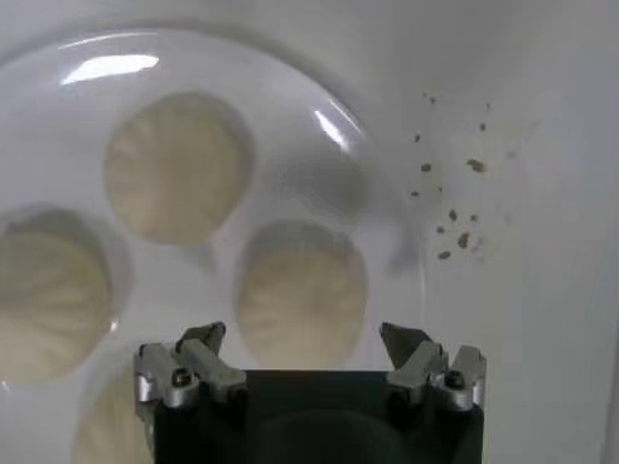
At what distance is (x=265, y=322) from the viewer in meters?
0.268

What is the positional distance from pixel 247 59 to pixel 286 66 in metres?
0.023

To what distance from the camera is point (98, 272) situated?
0.792 feet

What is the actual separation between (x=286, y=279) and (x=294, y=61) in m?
0.143

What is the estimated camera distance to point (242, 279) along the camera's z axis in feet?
0.864

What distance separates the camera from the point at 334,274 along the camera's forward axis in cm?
27.7

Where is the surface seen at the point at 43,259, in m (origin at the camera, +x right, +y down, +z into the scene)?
(-0.157, 0.016, 0.233)

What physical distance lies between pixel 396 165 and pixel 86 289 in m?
0.216

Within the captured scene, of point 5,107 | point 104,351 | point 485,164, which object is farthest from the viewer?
point 485,164

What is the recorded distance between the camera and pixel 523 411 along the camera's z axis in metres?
0.322

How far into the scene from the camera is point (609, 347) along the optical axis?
340mm

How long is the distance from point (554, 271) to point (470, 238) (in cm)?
7.6

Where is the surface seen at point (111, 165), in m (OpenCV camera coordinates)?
(-0.119, -0.040, 0.239)

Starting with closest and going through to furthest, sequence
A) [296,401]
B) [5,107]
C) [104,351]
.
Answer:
[296,401]
[5,107]
[104,351]

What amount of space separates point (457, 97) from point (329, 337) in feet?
0.628

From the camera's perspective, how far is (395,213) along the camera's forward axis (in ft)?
0.911

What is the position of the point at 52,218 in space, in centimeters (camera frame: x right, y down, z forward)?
(-15.2, -0.8, 23.3)

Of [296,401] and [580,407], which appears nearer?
[296,401]

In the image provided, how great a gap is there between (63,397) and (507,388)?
1.012ft

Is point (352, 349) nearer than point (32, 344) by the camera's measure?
No

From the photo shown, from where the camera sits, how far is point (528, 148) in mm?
316

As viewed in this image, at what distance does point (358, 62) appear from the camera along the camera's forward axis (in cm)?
28.2

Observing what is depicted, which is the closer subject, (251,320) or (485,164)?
(251,320)
